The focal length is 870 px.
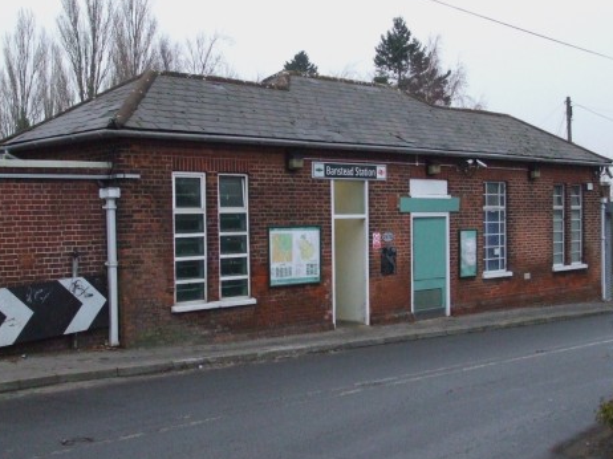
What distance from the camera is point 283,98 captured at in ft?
60.4

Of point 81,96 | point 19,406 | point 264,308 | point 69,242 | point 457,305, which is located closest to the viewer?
point 19,406

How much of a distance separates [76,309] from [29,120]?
2787 centimetres

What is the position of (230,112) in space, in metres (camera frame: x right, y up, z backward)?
(-1.46, 2.24, -16.58)

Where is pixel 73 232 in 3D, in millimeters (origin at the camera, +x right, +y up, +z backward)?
(-3724, -54, -13877)

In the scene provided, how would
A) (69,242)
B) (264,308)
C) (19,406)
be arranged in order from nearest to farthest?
(19,406)
(69,242)
(264,308)

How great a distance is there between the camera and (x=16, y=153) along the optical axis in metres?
16.7

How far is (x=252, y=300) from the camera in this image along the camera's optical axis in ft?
52.8

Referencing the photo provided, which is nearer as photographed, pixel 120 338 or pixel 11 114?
pixel 120 338

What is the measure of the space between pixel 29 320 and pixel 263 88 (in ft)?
25.0

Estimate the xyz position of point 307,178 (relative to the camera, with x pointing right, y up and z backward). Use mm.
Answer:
(14, 1014, -17188)

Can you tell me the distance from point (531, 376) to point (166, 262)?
6347 mm

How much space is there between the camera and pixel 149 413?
9.61 metres

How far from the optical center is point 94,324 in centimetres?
1396

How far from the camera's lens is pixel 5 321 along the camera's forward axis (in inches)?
505

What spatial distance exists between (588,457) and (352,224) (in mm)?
11369

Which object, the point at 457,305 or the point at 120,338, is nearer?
the point at 120,338

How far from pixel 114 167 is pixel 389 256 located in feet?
22.7

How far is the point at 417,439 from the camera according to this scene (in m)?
8.34

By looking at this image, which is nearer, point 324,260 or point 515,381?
point 515,381

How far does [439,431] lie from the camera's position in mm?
8693

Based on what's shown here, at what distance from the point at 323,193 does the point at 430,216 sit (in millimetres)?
3539

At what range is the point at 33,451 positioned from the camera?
25.6 feet
